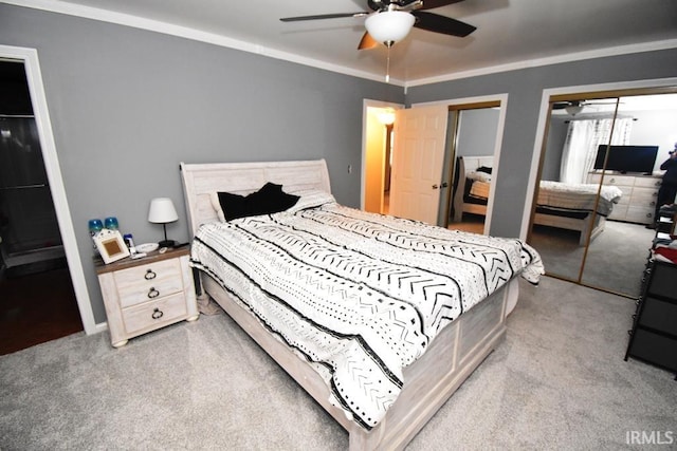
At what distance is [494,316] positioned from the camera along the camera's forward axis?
2180mm

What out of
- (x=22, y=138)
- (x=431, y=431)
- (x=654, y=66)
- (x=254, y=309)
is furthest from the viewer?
(x=22, y=138)

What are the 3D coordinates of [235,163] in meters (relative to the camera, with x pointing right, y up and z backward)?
(-1.05, 0.64, -2.99)

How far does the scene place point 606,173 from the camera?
3086 millimetres

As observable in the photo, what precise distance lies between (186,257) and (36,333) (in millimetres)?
1409

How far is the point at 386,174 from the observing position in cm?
856

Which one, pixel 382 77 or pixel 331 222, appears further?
pixel 382 77

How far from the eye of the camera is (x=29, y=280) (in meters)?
3.45

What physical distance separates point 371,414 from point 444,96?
420 cm

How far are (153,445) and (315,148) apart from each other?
3.12 m

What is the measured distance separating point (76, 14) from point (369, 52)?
247 centimetres

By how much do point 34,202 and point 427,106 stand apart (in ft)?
18.4

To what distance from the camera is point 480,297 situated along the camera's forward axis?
5.68ft

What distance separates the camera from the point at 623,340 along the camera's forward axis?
2.39 m

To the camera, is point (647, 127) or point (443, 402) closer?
point (443, 402)

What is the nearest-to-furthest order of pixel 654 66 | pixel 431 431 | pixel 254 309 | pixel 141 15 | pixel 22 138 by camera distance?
pixel 431 431 → pixel 254 309 → pixel 141 15 → pixel 654 66 → pixel 22 138

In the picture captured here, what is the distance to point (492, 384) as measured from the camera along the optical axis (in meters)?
1.94

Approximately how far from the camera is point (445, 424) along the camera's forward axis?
166 cm

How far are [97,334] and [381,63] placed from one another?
13.2 feet

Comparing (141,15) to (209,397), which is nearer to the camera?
(209,397)

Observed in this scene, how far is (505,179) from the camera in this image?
3.77 metres

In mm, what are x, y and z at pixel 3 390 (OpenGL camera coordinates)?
(-2145, -1057, -1877)

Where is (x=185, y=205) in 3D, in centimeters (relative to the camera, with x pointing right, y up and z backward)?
(-146, 19, -279)
